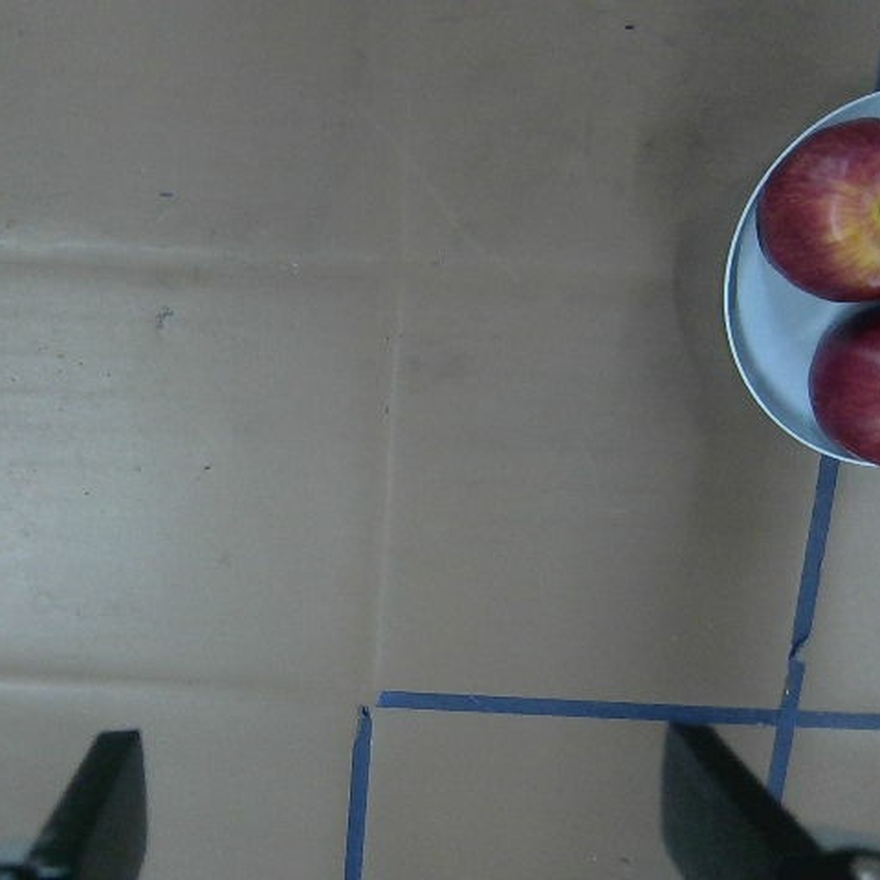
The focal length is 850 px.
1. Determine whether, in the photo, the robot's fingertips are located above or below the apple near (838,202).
Below.
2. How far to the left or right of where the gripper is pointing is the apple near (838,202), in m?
0.197m right.
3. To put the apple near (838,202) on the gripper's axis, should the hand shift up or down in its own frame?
Up.
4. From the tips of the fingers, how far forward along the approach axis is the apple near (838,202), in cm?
21.2cm.
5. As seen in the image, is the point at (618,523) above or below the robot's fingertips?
Above.
